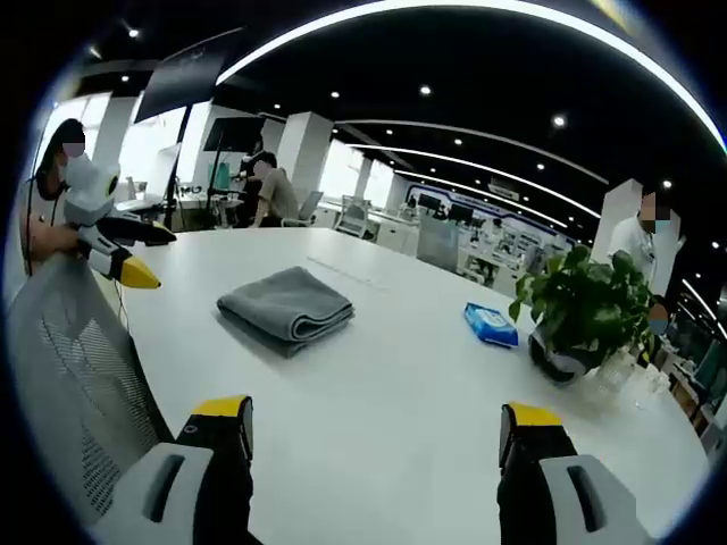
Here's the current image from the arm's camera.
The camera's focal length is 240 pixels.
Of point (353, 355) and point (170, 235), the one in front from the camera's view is point (353, 355).
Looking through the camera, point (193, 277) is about 42 centimeters away.
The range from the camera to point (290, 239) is 95 centimeters.
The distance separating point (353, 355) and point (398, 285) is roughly 41 centimeters.
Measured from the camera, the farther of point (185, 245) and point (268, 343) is point (185, 245).
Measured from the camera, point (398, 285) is 73 centimeters away.
